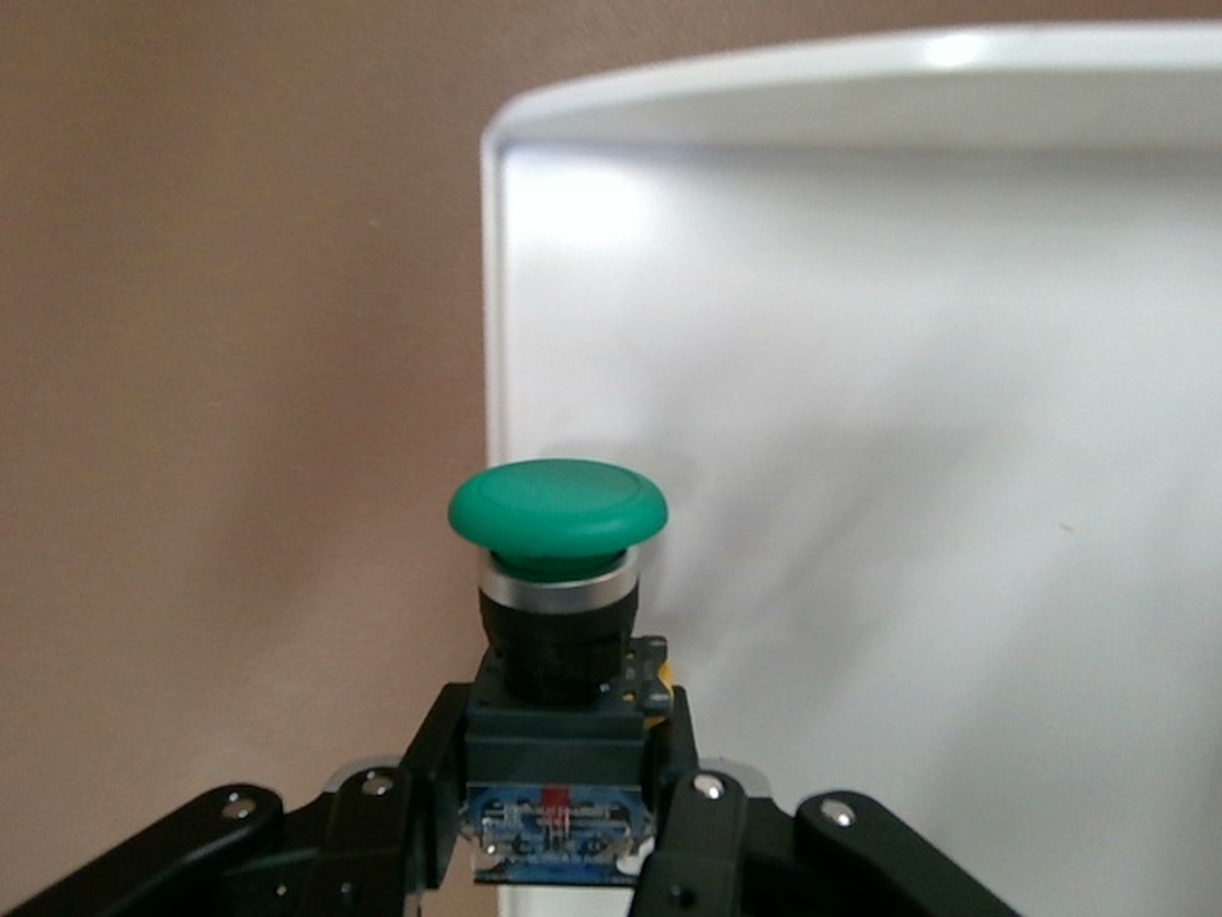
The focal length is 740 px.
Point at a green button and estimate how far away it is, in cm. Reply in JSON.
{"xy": [558, 516], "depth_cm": 12.4}
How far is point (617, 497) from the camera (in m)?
0.13
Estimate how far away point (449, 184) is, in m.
0.23
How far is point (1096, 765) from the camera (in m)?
0.21
